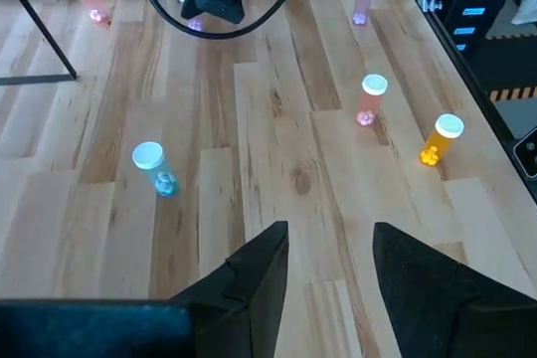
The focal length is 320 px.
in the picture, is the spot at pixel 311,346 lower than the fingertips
yes
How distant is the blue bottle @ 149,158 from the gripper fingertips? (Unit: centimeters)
23.6
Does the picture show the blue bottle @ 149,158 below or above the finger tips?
above
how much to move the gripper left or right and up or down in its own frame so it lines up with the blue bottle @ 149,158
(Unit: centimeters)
left: 15.2, down: 2.3
